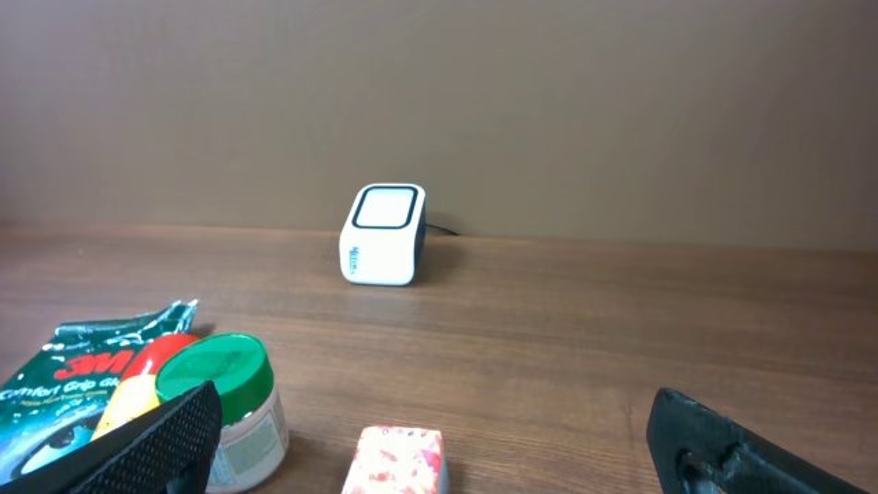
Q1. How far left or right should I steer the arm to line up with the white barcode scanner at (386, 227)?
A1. Left: 6.0 cm

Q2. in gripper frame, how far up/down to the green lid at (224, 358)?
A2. Down: 11.0 cm

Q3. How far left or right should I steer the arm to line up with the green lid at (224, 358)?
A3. Left: 13.4 cm

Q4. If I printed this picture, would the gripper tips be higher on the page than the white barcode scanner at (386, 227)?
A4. No

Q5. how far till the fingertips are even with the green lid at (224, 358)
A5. 15.1 cm

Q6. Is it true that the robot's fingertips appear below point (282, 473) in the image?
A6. No

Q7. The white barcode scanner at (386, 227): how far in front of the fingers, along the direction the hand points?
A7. 41.1 cm

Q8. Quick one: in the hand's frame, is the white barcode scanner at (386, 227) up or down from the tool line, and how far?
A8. Down: 12.6 cm

